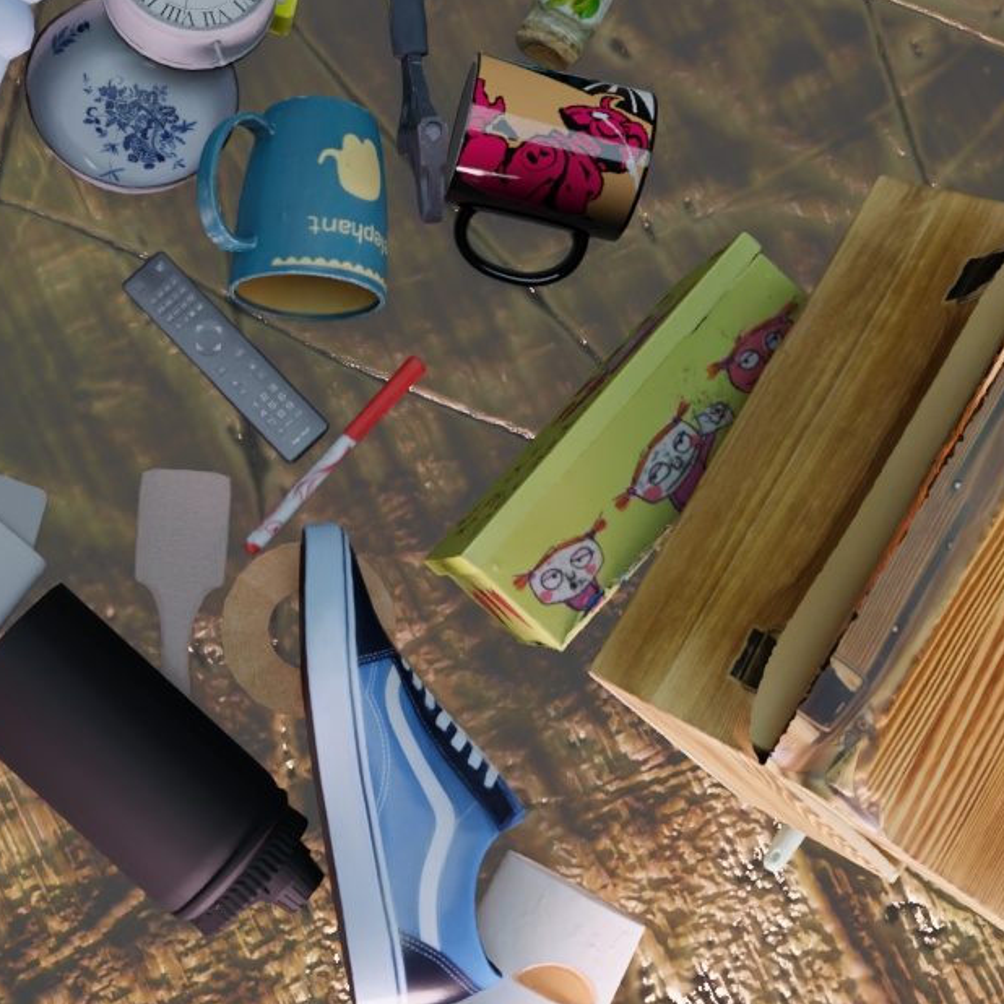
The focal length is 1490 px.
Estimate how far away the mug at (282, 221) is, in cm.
78.8
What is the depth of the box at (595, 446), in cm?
77.8
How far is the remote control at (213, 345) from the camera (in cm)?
81.9
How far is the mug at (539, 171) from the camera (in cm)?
81.5
